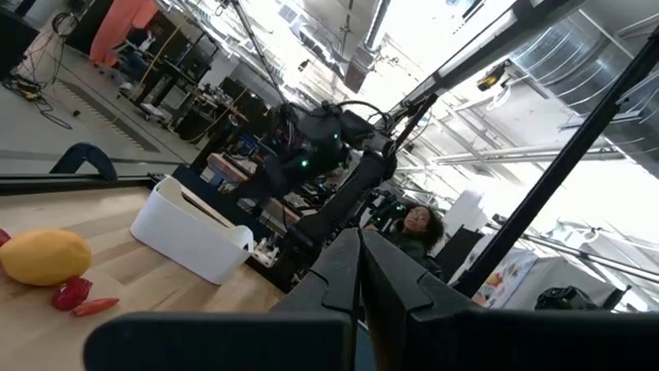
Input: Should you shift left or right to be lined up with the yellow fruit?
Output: From the hand's current position, the yellow fruit is to the left.
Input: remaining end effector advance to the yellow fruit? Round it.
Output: To be level with the yellow fruit, the gripper must still advance 18 cm.
